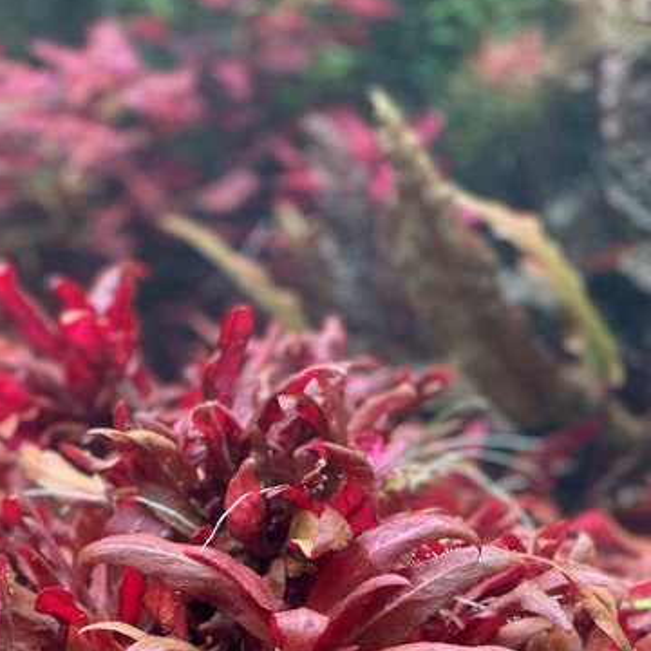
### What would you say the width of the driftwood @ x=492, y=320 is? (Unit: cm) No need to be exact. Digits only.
5

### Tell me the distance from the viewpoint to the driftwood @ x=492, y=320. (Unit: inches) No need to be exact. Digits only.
20

